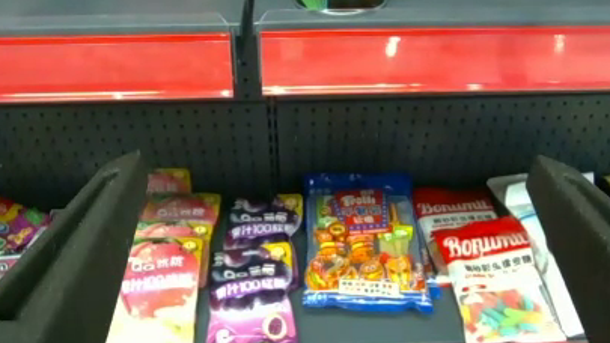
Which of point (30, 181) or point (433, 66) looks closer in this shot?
point (433, 66)

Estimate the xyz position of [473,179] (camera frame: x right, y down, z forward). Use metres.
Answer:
(0.279, 0.015, 0.801)

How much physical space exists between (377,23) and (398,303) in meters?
0.392

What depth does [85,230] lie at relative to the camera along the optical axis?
0.095 m

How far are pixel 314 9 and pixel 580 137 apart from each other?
604 millimetres

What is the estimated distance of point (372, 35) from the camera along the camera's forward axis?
0.307 meters

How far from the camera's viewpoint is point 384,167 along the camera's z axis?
0.773 meters

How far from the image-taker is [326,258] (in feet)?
2.090

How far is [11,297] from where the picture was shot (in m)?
0.080

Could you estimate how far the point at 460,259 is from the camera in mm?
632

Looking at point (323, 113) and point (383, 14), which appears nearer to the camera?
point (383, 14)

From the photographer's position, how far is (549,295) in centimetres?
61.5

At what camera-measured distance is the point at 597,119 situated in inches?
28.87

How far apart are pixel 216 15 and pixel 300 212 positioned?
0.437 m

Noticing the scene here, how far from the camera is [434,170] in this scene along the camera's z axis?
2.573 ft

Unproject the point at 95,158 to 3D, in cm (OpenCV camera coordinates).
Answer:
(-31.1, -1.8, 73.0)

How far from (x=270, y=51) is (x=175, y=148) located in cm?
45.0

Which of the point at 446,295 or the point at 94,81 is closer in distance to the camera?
the point at 94,81

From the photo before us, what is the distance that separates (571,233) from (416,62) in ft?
0.732

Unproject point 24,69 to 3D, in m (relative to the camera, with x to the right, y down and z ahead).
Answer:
(-0.176, -0.064, 0.311)

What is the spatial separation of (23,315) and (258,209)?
650 millimetres
